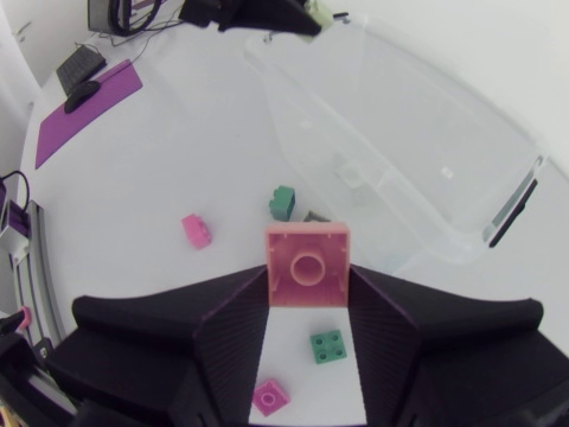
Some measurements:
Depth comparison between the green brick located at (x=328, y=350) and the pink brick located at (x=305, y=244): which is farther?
It would be the green brick.
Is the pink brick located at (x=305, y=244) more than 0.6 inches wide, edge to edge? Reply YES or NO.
YES
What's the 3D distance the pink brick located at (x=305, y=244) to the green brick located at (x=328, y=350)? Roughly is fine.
They're about 7 inches apart.
